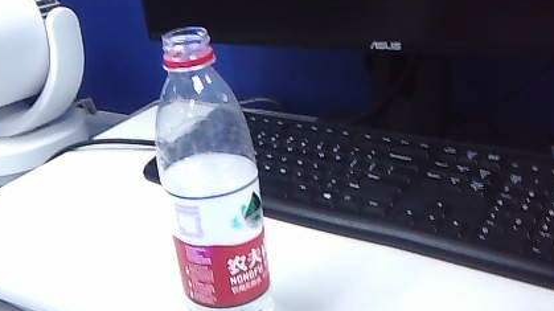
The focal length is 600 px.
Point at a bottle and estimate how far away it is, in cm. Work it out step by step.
Position in the image: (205, 144)
Opposite edges: (167, 192), (257, 177)
Size in pixels = √((257 − 167)² + (192 − 177)²) = 91 px
Physical size ≈ 5.8 cm
Distance from the camera = focal length × physical size ÷ size in pixels = 600 × 5.8 ÷ 91 = 38.2 cm
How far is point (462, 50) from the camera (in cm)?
53.1
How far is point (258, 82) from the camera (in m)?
0.85
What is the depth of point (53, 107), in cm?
86.6
